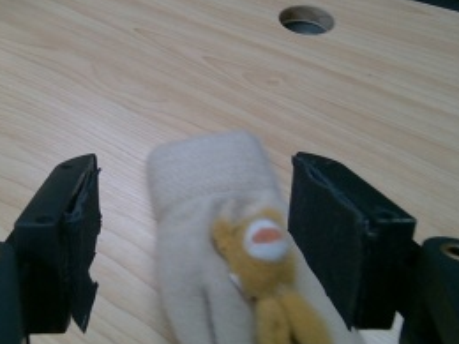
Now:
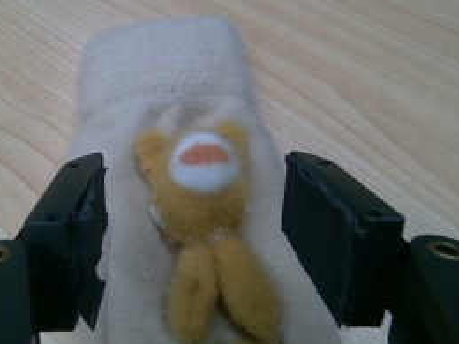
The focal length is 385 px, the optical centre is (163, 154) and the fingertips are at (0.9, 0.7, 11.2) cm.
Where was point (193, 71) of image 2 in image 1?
[238, 174]
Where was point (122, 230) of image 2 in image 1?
[218, 292]
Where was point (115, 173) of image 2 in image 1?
[200, 253]
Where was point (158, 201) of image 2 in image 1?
[237, 270]
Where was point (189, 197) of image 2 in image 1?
[262, 264]
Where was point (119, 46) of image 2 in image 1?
[180, 157]
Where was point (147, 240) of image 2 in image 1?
[235, 297]
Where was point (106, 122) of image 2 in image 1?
[184, 215]
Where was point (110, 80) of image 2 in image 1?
[179, 183]
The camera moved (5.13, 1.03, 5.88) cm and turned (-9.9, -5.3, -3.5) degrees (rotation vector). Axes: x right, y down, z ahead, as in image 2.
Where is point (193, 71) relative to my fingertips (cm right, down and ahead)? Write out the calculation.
Match in image 1: (238, 174)
Lens distortion: small
Corrected for the turn = (238, 174) rotated by (9.9, 5.3, 3.5) degrees = (277, 113)
Disparity in x = 277 − 193 = 84 px
Pixels from centre = 277 − 163 = 114 px
Depth = (focal length × move right − pixels from centre × move ahead) ÷ disparity = (385 × 5.13 − 114 × 5.88) ÷ 84 = (1975.05 − 670.32) ÷ 84 = 1304.73 ÷ 84 = 15.5 cm
Right of the camera = (x − centre x) × depth ÷ focal length = (193 − 163) × 15.5 ÷ 385 = 1.2 cm
Down from the camera = (y − centre y) × depth ÷ focal length = (71 − 154) × 15.5 ÷ 385 = -3.3 cm
Offset = (right, down, depth) − fingertips = (1.2, -3.3, 15.5) − (0.9, 0.7, 11.2) = (0.3, -4.0, 4.3) cm
Between the fingers? no
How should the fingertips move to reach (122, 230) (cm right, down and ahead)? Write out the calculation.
Match in image 1: (218, 292)
Lens distortion: small
Corrected for the turn = (218, 292) rotated by (9.9, 5.3, 3.5) degrees = (245, 226)
Disparity in x = 245 − 122 = 123 px
Pixels from centre = 245 − 163 = 82 px
Depth = (focal length × move right − pixels from centre × move ahead) ÷ disparity = (385 × 5.13 − 82 × 5.88) ÷ 123 = (1975.05 − 482.16) ÷ 123 = 1492.89 ÷ 123 = 12.1 cm
Right of the camera = (x − centre x) × depth ÷ focal length = (122 − 163) × 12.1 ÷ 385 = -1.3 cm
Down from the camera = (y − centre y) × depth ÷ focal length = (230 − 154) × 12.1 ÷ 385 = 2.4 cm
Offset = (right, down, depth) − fingertips = (-1.3, 2.4, 12.1) − (0.9, 0.7, 11.2) = (-2.2, 1.7, 0.9) cm
Between the fingers? no
